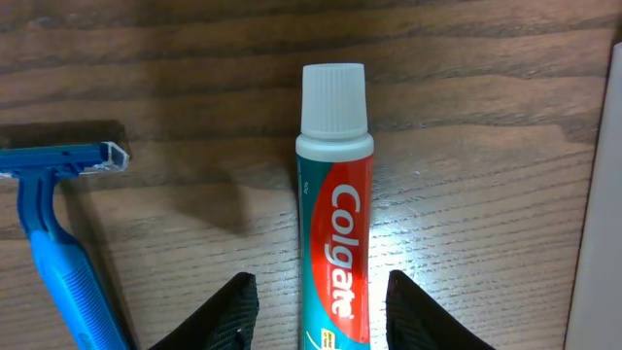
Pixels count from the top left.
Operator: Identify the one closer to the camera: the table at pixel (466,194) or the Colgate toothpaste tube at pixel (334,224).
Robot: the Colgate toothpaste tube
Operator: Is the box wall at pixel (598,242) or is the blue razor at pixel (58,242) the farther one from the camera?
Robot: the box wall
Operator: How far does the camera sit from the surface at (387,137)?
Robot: 10.1 centimetres
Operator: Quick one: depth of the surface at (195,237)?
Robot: 11.0 centimetres
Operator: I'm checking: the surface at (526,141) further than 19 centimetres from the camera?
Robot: no
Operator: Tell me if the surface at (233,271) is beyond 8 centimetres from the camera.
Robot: yes
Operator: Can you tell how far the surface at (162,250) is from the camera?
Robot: 11.2 centimetres
